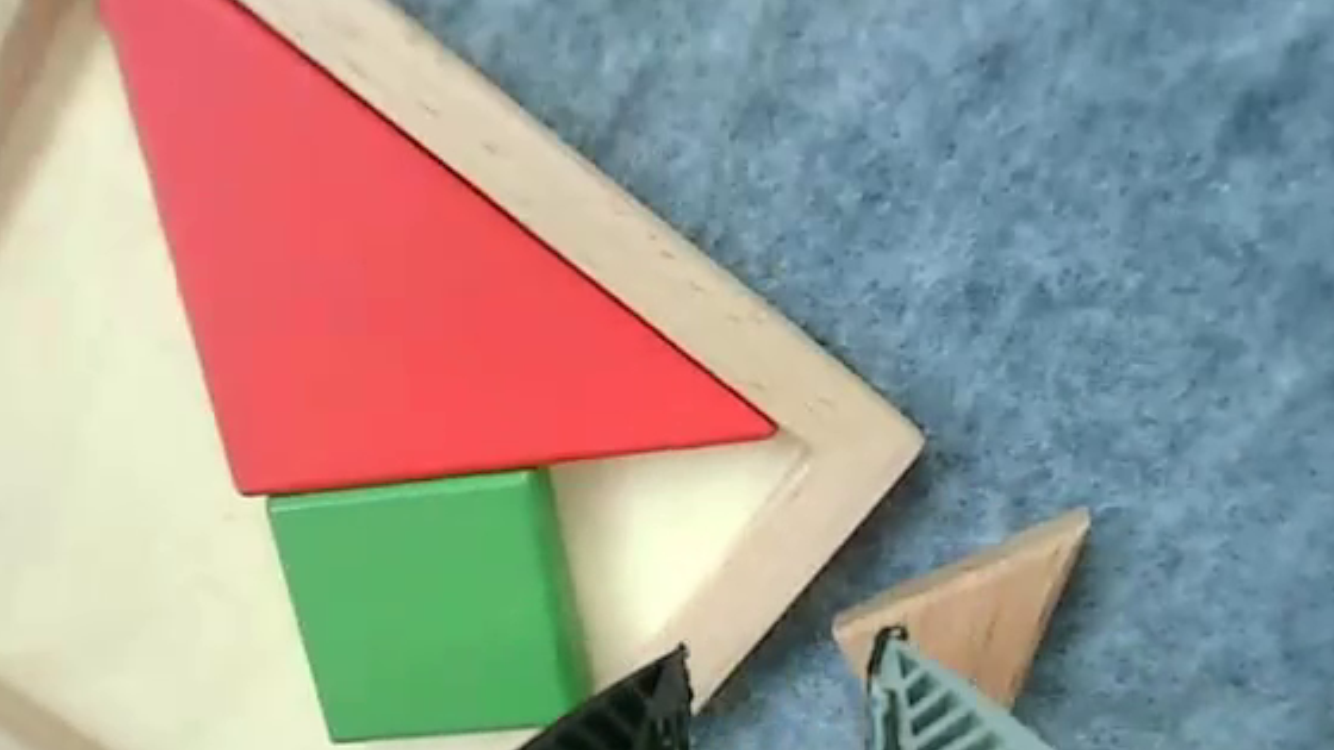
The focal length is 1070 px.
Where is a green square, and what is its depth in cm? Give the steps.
Location: (427, 601)
Opposite edges: (300, 625), (572, 593)
Size in the image = sqrt((572 - 300)^2 + (625 - 593)^2) = 274 px
Physical size ≈ 3.6 cm
Depth = focal length * physical size / size in the image = 1070 * 3.6 / 274 = 14.1 cm
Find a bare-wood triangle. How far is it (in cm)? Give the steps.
Location: (975, 610)
Opposite edges: (955, 562), (1015, 699)
Size in the image = sqrt((1015 - 955)^2 + (699 - 562)^2) = 150 px
Physical size ≈ 1.9 cm
Depth = focal length * physical size / size in the image = 1070 * 1.9 / 150 = 13.6 cm
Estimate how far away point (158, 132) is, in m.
0.123
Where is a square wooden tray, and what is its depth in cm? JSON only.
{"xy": [808, 465], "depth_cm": 13.0}
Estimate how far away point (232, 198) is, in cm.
12.5
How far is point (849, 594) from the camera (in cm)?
14.5
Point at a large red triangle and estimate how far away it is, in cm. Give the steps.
Location: (394, 267)
Opposite edges: (229, 454), (449, 173)
Size in the image = sqrt((449 - 229)^2 + (454 - 173)^2) = 357 px
Physical size ≈ 4.5 cm
Depth = focal length * physical size / size in the image = 1070 * 4.5 / 357 = 13.5 cm
